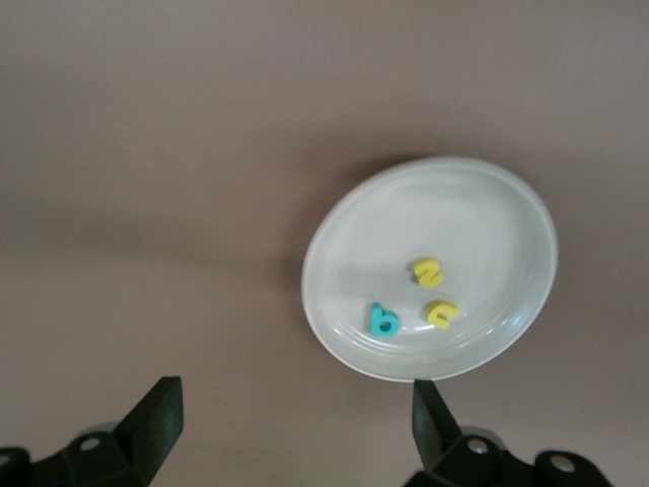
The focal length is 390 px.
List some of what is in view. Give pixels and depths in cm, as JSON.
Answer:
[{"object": "beige plate", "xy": [477, 232], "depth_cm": 30.9}]

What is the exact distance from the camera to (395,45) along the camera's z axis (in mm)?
257

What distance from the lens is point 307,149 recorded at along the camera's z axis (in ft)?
0.93

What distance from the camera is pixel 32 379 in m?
0.36

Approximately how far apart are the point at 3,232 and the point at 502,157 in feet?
1.26

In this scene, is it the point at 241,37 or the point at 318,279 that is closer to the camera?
the point at 241,37

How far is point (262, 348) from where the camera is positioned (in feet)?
1.17

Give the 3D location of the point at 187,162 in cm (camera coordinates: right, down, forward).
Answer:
(-10.1, -6.0, 28.4)

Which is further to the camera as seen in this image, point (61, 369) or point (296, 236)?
point (61, 369)

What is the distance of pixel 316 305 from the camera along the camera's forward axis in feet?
1.04

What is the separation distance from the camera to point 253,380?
1.225ft

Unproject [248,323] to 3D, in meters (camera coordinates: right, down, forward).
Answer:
(-0.069, 0.069, 0.345)

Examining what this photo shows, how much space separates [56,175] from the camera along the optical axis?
0.28m

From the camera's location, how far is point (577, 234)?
322 millimetres

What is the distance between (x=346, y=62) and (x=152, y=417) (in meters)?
0.23

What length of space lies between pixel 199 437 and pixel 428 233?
31.2cm

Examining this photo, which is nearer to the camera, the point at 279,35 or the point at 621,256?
the point at 279,35

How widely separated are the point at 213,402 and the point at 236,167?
0.24 m
